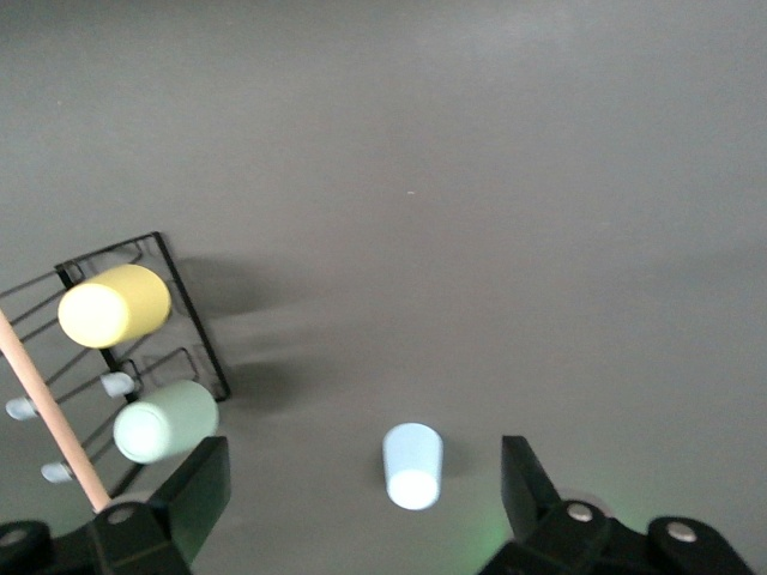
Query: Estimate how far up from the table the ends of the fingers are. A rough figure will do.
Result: 0.39 metres.
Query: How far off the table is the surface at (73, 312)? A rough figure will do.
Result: 0.16 metres.
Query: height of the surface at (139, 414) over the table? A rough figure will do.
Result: 0.15 metres.
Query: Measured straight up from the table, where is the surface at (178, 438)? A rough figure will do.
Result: 0.15 metres.
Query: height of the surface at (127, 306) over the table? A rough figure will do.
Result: 0.14 metres.
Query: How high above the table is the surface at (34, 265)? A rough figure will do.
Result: 0.00 metres.
